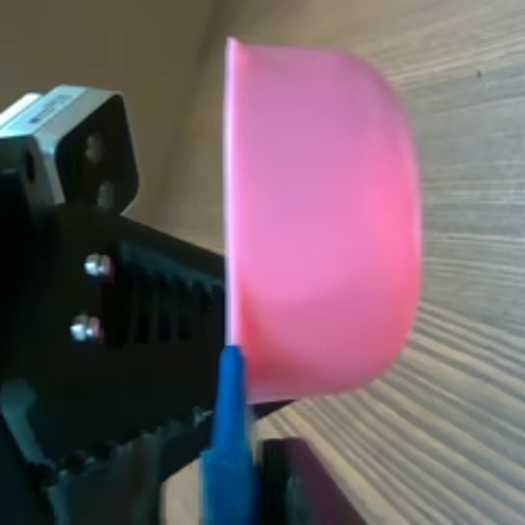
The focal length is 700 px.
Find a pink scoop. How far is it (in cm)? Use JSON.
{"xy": [320, 173], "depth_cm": 11.0}
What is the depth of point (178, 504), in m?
0.56
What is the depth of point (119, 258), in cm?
16.6
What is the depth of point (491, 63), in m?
0.34
